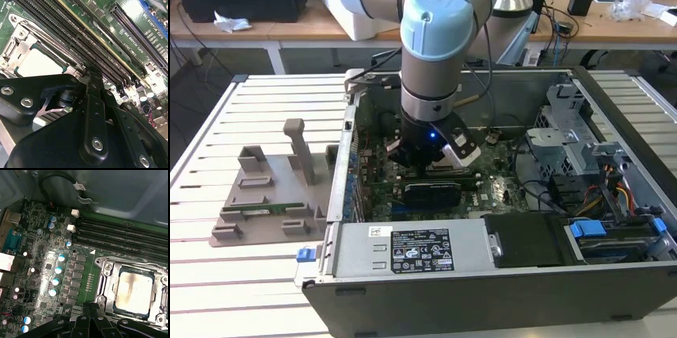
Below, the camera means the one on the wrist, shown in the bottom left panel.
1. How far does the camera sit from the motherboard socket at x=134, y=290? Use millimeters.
Approx. 162 mm.
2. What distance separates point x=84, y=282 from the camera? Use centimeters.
Approx. 17.0 cm.
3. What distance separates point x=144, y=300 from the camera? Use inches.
Approx. 6.3 in.
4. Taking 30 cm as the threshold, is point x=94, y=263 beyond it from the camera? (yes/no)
No.
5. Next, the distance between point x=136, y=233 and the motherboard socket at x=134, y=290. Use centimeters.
Approx. 7.3 cm.
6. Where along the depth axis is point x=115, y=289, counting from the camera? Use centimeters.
Approx. 16.4 cm.
